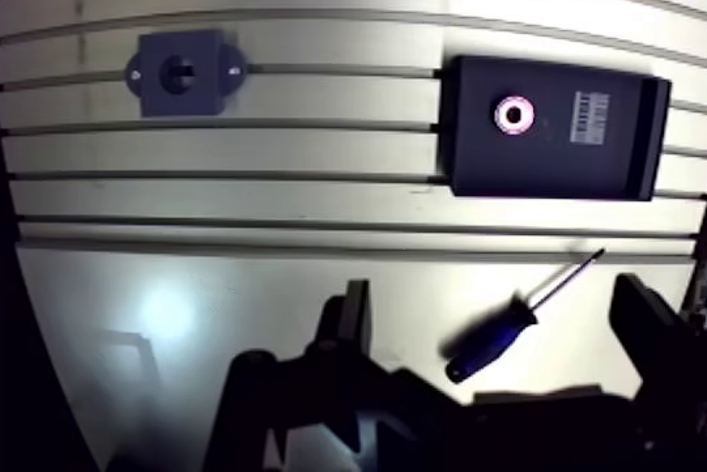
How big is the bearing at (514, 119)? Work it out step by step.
Actual size ~ 3.3 cm
Edges: (514, 97), (514, 134)
Size in pixels = 134 - 97 = 37 px
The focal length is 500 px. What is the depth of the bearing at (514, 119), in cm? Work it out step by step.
Distance from the camera = focal length * actual size / size in pixels = 500 * 3.3 / 37 = 44.6 cm
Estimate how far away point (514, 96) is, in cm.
43.1
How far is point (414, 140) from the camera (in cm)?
45.5
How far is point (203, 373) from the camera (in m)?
0.533
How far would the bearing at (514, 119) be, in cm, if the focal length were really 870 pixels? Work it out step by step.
Distance from the camera = focal length * actual size / size in pixels = 870 * 3.3 / 37 = 77.6 cm
